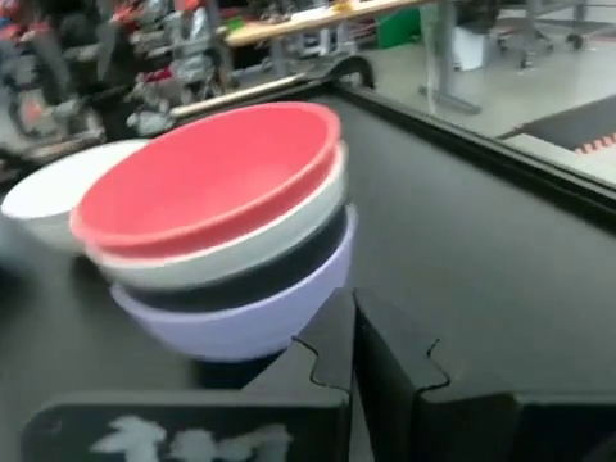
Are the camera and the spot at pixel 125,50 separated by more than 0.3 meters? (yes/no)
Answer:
Yes.
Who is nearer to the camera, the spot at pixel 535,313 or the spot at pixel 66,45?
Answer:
The spot at pixel 535,313.
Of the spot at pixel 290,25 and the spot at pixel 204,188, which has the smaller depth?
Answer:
The spot at pixel 204,188.
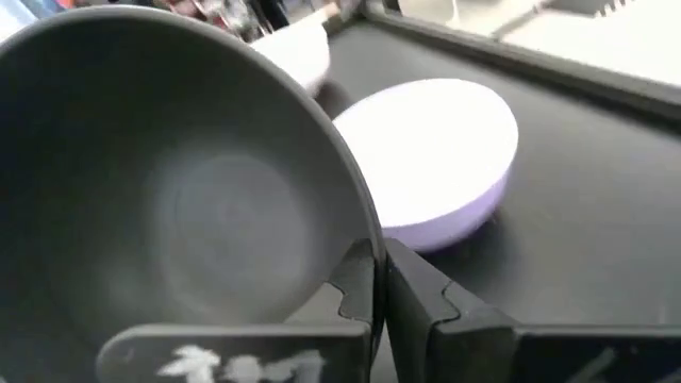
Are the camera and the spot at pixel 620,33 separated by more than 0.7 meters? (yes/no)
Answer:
Yes.
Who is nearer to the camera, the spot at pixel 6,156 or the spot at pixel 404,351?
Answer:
The spot at pixel 404,351.
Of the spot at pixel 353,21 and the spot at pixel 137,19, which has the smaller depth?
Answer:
The spot at pixel 137,19.
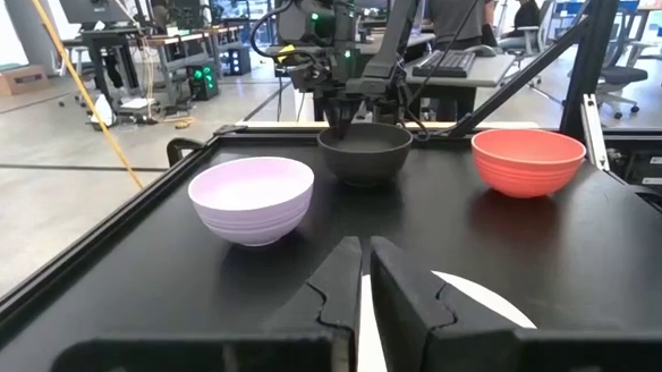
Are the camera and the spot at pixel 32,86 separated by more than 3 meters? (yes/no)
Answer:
Yes.
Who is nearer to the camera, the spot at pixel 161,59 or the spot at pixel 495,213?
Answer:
The spot at pixel 495,213.
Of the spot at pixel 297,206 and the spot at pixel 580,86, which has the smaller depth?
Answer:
The spot at pixel 297,206.
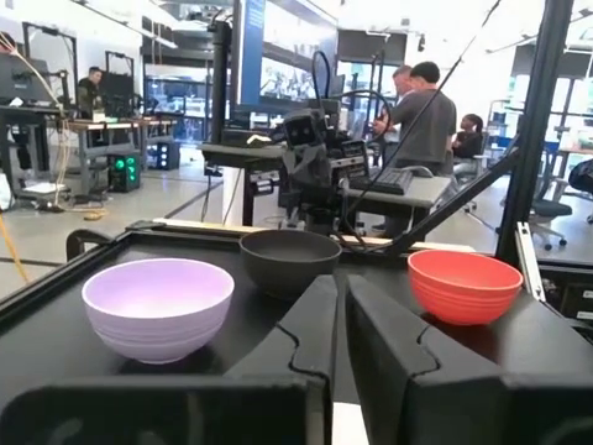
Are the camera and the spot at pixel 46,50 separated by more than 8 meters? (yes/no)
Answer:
No.
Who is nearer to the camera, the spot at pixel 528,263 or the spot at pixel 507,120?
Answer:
The spot at pixel 528,263.
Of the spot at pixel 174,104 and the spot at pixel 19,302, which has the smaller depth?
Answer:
The spot at pixel 19,302.
